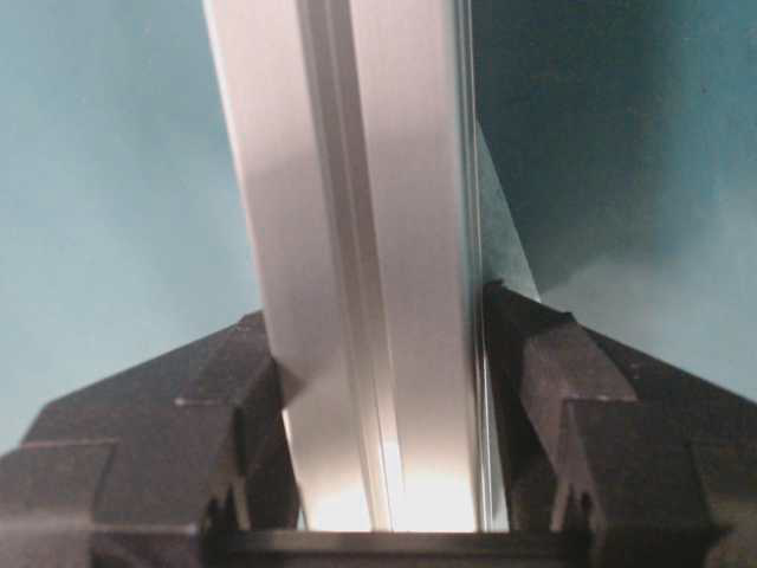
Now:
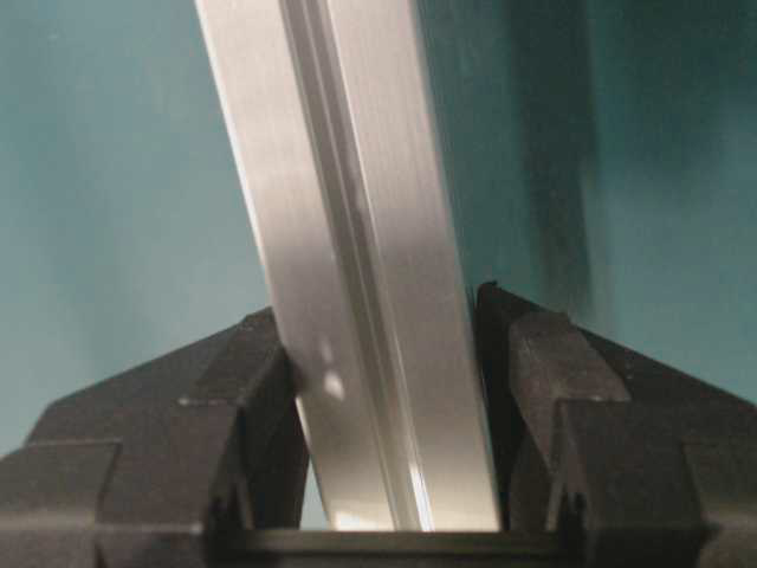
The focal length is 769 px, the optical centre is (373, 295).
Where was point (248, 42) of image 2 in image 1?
out of view
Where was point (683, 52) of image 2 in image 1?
out of view
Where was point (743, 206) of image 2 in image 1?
out of view
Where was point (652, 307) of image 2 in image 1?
out of view
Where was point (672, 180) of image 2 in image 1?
out of view
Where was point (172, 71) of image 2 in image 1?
out of view
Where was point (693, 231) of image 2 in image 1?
out of view
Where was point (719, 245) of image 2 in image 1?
out of view
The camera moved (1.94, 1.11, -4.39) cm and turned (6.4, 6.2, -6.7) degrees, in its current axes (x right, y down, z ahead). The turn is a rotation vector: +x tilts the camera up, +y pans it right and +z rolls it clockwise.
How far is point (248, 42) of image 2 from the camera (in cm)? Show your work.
Match in image 1: out of view, so can't triangulate
Depth ~ 10.5 cm
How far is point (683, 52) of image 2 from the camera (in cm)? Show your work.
Match in image 1: out of view, so can't triangulate
Depth ~ 18.0 cm
